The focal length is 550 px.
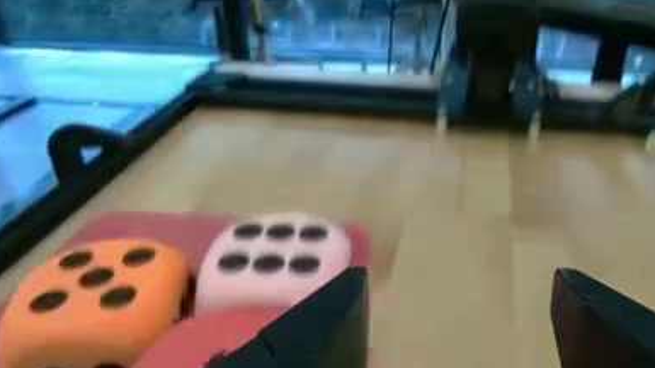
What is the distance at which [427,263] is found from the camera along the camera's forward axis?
1.366 ft

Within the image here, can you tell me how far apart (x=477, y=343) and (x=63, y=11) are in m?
3.589

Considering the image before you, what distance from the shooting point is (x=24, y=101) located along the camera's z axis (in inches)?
116.07

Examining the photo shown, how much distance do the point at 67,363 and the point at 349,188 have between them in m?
0.300

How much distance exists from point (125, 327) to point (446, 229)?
27.3 centimetres

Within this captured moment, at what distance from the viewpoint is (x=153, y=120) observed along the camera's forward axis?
642 millimetres

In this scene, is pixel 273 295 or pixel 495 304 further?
pixel 495 304

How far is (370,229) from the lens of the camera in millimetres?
459

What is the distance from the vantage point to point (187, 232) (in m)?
0.363

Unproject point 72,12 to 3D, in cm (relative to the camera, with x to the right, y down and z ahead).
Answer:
(-143.2, -97.1, 337.1)

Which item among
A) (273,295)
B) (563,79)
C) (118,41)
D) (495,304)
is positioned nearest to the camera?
(273,295)

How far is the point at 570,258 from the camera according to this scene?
411 millimetres

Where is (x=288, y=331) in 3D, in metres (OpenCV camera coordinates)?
(-0.005, 0.020, 0.077)

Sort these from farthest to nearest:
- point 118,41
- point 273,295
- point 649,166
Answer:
point 118,41 → point 649,166 → point 273,295

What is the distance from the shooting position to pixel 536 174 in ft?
1.747

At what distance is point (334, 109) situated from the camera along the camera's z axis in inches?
26.92

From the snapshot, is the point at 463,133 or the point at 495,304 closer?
the point at 495,304

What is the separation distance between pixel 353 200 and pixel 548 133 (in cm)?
26.7

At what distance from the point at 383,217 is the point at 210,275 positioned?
0.212 metres

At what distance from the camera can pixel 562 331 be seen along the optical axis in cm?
9.5

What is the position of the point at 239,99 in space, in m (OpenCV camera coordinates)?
(-0.106, -0.103, 0.704)

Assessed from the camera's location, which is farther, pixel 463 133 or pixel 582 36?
pixel 582 36

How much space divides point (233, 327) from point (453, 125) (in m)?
0.444
